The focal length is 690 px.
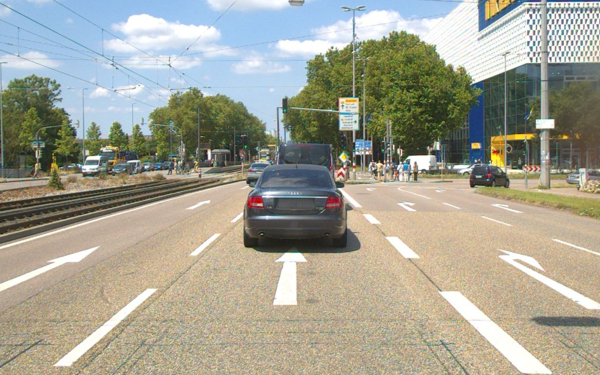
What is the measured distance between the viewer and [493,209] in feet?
74.3

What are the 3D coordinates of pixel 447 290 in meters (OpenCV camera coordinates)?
(1.77, 1.18, 8.27)

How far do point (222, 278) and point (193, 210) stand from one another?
41.3ft

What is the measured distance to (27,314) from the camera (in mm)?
7001

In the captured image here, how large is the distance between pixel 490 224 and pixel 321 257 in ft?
24.0

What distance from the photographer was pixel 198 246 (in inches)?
485

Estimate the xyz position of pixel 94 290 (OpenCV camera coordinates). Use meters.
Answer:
(-2.41, 1.15, 8.16)

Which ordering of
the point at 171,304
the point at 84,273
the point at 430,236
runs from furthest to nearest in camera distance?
1. the point at 430,236
2. the point at 84,273
3. the point at 171,304

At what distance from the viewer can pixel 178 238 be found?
13.6 meters

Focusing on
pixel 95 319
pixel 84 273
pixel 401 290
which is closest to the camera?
pixel 95 319

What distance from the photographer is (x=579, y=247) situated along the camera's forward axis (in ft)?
41.2

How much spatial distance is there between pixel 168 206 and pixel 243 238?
1006 cm

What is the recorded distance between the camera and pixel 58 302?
7.53 meters

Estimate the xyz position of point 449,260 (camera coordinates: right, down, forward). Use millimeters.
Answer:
(2331, 1090, 10731)

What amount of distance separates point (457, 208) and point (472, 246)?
33.9 ft

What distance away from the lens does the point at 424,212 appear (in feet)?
68.5

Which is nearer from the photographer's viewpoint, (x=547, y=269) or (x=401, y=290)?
(x=401, y=290)

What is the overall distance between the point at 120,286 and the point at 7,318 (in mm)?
1786

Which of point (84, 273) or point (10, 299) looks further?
point (84, 273)

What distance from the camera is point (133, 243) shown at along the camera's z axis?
12.9m

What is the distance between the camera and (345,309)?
23.8 ft

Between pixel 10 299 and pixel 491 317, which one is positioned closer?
pixel 491 317

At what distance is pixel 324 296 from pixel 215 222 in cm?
931
